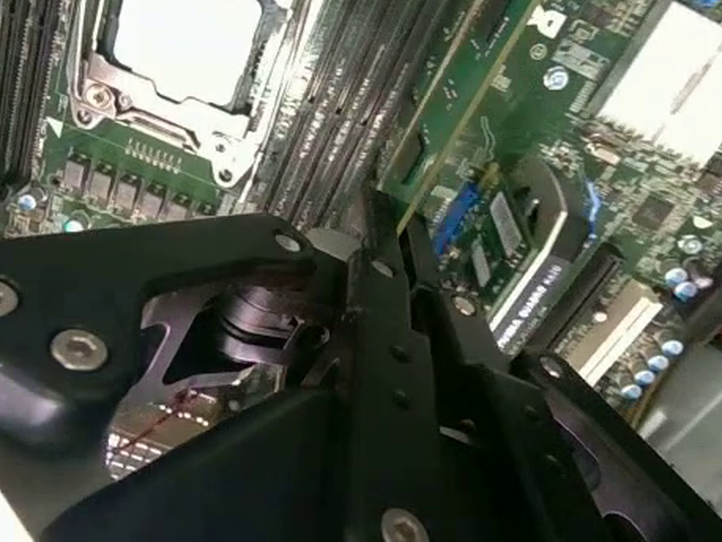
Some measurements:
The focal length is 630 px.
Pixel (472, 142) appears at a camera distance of 22.9 centimetres.
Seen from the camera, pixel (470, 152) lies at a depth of 23.1 centimetres.
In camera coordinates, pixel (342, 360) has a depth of 9.4 centimetres.
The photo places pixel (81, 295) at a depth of 7.8 centimetres.
